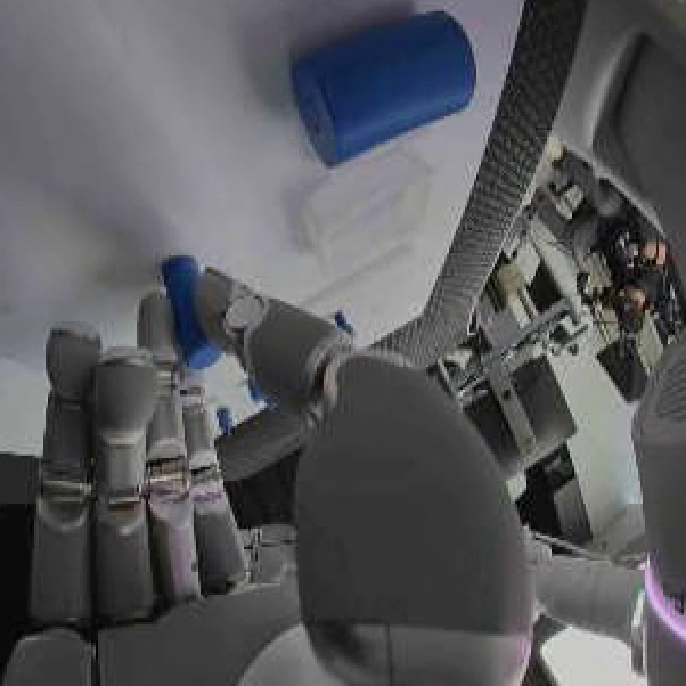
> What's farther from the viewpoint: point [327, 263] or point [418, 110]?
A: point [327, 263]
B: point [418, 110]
A
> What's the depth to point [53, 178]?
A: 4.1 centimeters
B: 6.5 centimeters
B
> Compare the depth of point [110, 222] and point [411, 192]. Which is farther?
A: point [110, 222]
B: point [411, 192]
B
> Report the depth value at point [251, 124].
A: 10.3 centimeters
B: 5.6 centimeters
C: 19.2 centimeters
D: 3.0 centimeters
A
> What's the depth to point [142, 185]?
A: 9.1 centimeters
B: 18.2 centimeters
A
